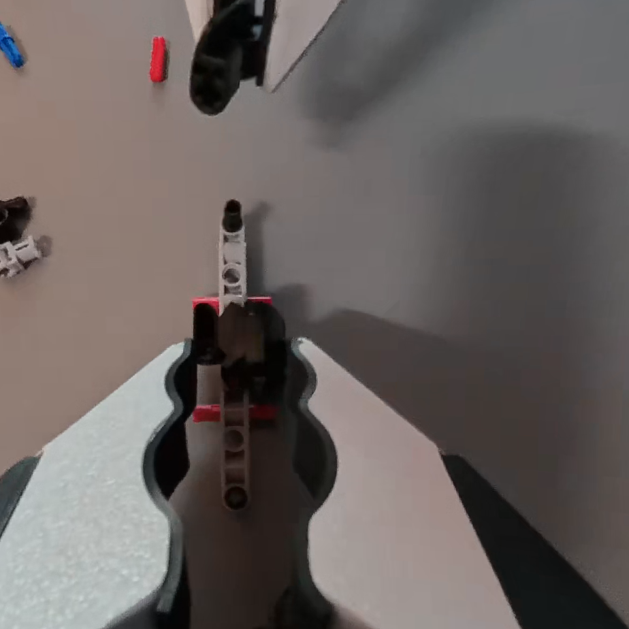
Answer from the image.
Query: How far is the point at x=73, y=41 from where the picture was taken? Roughly is fine.
Result: about 0.20 m
Query: Tell me how far it is between the point at x=336, y=605 and the point at x=574, y=499. Roughly is fine.
Result: about 0.12 m
Query: How far is the point at x=333, y=454 from where the picture was taken? Roughly is fine.
Result: about 0.09 m
Query: Relative to the camera, is the point at x=574, y=499 nearer than the point at x=94, y=38?
Result: yes
Query: Estimate how far from the lens the point at x=299, y=366 is. Roughly is fine.
Result: about 0.12 m
Query: In three-dimensional space, how far apart are the point at x=333, y=454 and the point at x=94, y=38? Roughly is fine.
Result: about 0.18 m
